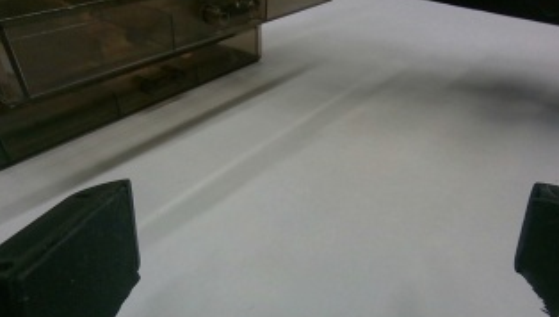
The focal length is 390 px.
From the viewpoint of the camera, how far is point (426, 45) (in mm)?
422

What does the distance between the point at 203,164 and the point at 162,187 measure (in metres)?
0.030

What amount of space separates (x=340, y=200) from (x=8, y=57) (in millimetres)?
159

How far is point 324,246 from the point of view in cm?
18.4

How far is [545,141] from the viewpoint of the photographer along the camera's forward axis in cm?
26.7

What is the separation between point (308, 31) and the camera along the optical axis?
0.452m

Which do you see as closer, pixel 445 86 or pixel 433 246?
pixel 433 246

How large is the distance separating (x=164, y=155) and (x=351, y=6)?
40.3cm

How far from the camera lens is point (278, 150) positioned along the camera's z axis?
250mm

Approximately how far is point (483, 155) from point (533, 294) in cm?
11.1

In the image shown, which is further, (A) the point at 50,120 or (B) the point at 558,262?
(A) the point at 50,120

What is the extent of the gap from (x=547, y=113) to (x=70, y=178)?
0.345 meters

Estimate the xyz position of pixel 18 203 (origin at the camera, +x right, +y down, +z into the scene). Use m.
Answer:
(-0.137, 0.024, 0.204)

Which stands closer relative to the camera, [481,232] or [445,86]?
[481,232]

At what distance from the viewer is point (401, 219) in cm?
19.9

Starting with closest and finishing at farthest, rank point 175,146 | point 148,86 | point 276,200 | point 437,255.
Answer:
point 437,255
point 276,200
point 175,146
point 148,86

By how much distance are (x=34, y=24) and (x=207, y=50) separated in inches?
7.12

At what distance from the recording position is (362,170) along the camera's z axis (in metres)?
0.235

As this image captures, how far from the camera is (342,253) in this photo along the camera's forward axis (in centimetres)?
18.0

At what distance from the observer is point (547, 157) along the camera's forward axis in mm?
250

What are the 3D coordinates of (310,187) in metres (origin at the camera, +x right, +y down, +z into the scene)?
(0.018, 0.017, 0.220)

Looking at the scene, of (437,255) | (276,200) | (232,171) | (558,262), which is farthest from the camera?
(232,171)

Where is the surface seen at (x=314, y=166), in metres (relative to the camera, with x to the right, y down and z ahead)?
(0.021, 0.005, 0.237)
